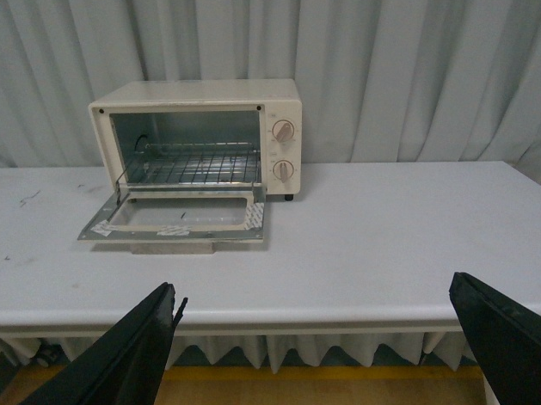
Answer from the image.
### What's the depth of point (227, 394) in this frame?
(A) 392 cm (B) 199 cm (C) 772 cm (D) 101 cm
D

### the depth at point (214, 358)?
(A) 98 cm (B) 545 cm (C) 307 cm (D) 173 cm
A

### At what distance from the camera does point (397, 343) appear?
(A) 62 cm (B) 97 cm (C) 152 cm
B

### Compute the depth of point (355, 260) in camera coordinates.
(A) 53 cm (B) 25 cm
A

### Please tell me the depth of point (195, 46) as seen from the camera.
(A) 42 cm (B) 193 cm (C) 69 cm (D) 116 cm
C

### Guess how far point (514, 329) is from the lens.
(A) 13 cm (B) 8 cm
B

